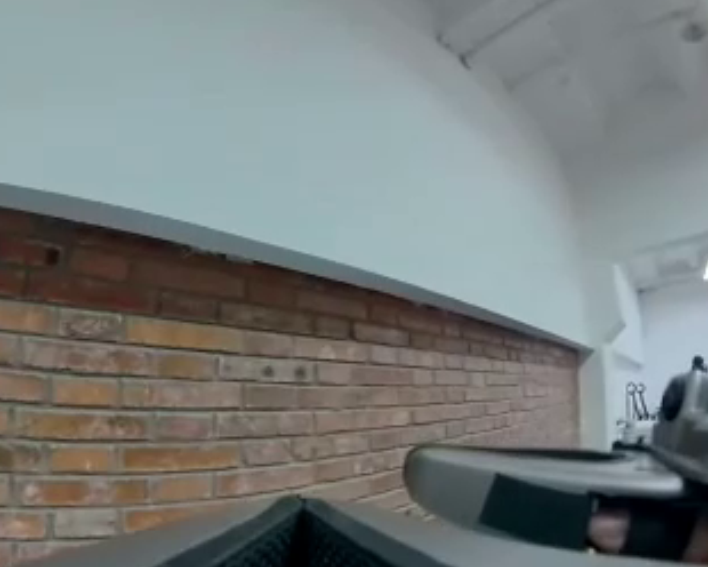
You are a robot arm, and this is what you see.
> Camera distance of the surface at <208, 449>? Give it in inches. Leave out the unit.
22.6
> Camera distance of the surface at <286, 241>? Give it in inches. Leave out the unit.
25.7
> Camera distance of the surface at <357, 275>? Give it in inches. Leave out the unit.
32.3
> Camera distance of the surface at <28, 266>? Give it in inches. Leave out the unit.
17.2
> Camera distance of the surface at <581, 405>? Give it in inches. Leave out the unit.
92.9
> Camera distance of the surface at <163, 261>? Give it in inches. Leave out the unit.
24.0
